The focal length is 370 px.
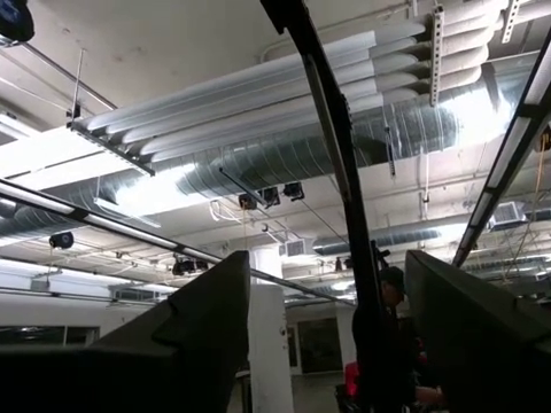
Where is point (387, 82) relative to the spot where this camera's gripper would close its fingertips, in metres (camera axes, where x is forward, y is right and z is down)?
(1.930, 0.612, -0.715)

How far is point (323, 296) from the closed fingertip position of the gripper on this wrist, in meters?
6.187

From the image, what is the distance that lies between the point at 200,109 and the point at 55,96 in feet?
4.171

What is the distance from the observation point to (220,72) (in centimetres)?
263.5

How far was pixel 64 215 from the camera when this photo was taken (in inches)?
105.55

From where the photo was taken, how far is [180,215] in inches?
184.48

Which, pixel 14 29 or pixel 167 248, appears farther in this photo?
pixel 167 248

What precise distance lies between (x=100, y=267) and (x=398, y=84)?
5.958 m

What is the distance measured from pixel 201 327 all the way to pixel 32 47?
284.2 cm

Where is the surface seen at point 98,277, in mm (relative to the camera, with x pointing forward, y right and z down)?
(6579, -3040, 1213)

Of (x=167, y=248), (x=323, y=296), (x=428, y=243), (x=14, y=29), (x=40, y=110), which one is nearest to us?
(x=14, y=29)

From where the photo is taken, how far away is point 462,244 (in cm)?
440.3

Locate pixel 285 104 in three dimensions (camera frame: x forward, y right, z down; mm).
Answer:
(2214, 62, -606)

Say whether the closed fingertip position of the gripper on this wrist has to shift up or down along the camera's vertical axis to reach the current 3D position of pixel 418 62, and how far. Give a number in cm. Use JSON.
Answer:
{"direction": "up", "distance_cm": 77.2}

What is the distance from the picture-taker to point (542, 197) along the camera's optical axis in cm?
502.9

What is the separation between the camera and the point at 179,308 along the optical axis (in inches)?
2.79

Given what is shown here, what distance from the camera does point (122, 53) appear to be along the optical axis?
2.410 m

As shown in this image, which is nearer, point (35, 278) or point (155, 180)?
point (155, 180)

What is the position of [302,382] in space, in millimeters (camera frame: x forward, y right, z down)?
(5708, 425, 2706)

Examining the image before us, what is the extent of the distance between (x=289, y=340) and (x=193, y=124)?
472.8 centimetres

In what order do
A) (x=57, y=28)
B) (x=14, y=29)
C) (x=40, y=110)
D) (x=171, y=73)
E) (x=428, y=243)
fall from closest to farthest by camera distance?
(x=14, y=29) → (x=57, y=28) → (x=171, y=73) → (x=40, y=110) → (x=428, y=243)

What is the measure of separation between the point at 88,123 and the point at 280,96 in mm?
1159

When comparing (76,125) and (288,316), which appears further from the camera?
(288,316)

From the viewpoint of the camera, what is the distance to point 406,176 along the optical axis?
166.67 inches

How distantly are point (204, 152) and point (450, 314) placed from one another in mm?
3012

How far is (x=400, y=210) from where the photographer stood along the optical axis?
17.068 ft

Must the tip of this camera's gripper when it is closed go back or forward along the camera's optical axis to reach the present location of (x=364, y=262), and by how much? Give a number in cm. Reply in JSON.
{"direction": "forward", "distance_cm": 60.2}
